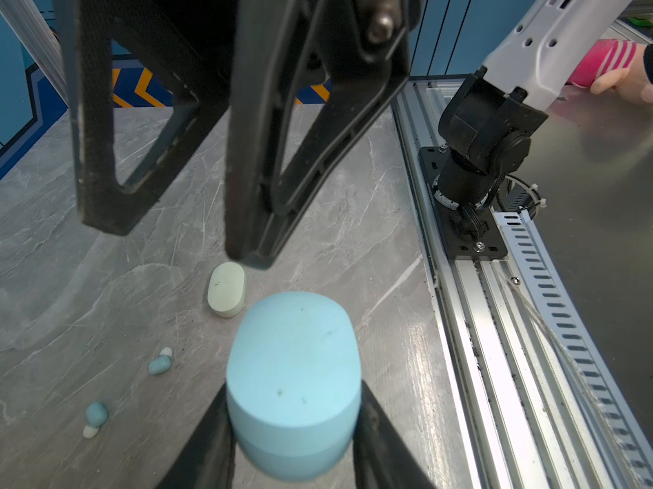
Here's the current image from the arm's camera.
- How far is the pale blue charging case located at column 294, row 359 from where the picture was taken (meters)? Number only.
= 0.081
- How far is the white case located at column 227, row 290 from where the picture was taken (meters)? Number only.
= 0.299
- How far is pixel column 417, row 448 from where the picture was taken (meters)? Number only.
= 0.257
